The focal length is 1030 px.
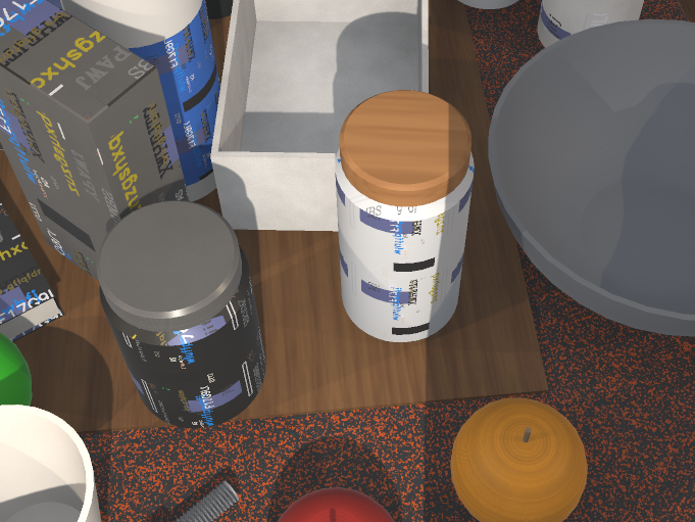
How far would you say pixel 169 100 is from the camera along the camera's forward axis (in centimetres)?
52.2

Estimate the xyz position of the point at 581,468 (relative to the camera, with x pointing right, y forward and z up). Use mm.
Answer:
(102, 454, -91)

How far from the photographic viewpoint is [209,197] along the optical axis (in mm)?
593

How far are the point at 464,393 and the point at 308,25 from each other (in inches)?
10.84

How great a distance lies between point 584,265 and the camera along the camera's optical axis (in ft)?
1.830

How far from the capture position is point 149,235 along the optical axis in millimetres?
445

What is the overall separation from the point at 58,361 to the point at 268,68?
226 millimetres

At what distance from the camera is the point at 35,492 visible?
1.592 ft

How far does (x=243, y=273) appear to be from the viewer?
0.454 m

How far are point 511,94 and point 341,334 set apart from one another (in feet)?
0.507

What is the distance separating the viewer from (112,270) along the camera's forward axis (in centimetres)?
43.6

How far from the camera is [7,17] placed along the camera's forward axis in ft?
1.468

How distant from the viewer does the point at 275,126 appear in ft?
2.026

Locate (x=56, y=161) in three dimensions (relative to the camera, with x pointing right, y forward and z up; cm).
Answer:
(-13.2, 47.1, 4.5)

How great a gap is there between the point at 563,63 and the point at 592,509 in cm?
23.8

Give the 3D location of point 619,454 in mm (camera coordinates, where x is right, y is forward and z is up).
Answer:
(132, 503, -94)
